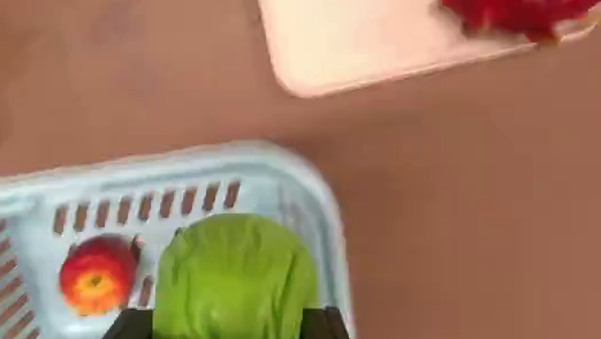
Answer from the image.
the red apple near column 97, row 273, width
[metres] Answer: About 0.065 m, judging by the image.
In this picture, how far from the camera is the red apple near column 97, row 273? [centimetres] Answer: Depth: 39.6 cm.
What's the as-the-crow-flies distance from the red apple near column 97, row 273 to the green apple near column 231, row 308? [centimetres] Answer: They're about 30.9 cm apart.
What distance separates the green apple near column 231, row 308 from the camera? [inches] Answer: Its depth is about 4.8 in.
